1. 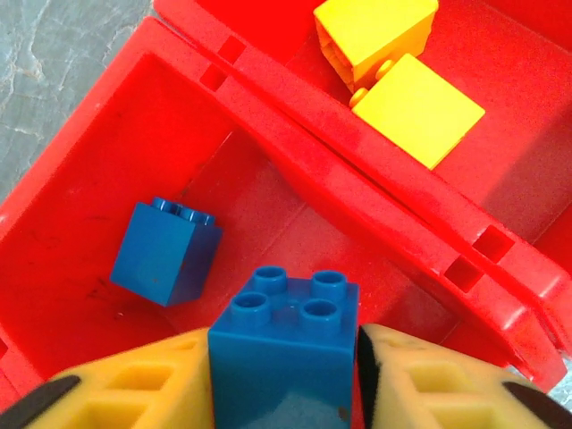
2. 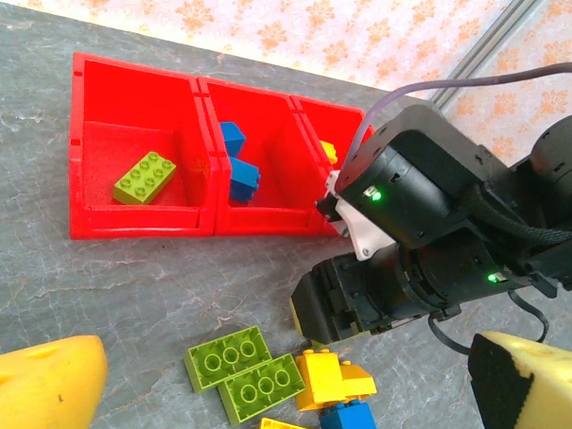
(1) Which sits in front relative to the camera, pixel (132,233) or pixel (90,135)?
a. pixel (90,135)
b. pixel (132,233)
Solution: b
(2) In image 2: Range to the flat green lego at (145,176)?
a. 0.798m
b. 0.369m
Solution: b
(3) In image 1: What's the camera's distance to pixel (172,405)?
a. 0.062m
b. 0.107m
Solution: a
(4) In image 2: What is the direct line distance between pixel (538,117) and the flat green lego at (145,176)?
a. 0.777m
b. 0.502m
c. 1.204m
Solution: a
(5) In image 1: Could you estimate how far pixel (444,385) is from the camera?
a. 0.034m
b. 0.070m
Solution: b
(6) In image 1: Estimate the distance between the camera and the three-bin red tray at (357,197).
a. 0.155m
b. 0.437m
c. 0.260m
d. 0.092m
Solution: d
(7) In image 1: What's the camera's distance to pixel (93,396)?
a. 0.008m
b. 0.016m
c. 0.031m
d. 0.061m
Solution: d
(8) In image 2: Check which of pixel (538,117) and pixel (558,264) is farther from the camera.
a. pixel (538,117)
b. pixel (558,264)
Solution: a
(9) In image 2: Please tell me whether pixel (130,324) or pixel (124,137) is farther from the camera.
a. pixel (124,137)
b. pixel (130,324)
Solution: a
